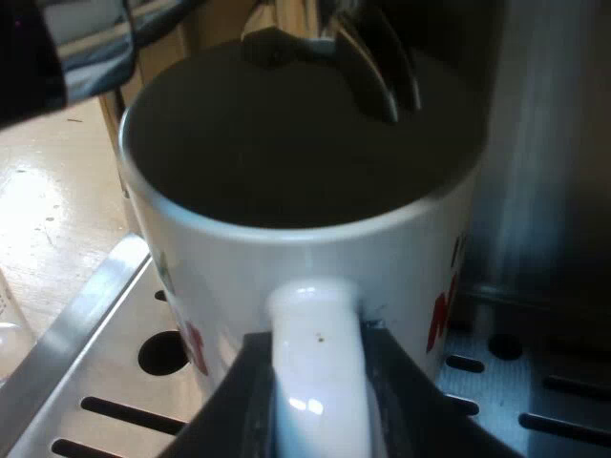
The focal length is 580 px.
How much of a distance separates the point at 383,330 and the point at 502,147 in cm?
8.9

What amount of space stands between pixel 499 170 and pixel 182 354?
12.2cm

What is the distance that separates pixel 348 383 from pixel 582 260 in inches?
5.09

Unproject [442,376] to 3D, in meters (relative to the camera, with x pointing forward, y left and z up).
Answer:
(0.194, -0.042, -0.045)

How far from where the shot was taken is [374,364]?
0.094 meters

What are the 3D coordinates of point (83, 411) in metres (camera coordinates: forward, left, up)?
(0.189, 0.074, -0.055)

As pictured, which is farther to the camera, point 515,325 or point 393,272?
point 515,325

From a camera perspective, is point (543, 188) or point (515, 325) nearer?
point (543, 188)

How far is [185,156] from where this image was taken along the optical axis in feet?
0.500

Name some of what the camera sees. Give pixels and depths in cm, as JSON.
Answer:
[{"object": "espresso machine", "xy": [549, 190], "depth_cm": 17.7}, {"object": "holder", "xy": [372, 67], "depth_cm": 11.8}]

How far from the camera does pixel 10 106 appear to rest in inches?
3.00

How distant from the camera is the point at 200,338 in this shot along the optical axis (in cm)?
13.8

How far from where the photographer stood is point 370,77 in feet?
0.392

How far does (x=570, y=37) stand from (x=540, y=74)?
0.012 meters

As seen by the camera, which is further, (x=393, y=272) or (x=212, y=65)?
(x=212, y=65)

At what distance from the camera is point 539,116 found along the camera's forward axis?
16.1 centimetres

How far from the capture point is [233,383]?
0.285 ft

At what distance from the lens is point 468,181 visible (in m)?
0.123
